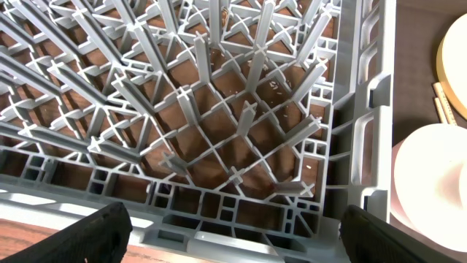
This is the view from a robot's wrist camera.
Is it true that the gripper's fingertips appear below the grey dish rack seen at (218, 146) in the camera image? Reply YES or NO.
YES.
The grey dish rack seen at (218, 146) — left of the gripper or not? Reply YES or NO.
YES
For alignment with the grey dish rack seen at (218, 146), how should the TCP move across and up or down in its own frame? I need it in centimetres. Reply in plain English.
Aligning the claw with the grey dish rack seen at (218, 146) in the gripper frame takes 1.8 centimetres to the left and 5.6 centimetres down.
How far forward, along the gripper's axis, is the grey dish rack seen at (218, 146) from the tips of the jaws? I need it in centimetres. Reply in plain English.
Only counting the approach direction, the grey dish rack seen at (218, 146) is forward of the fingertip plane by 15.5 centimetres.
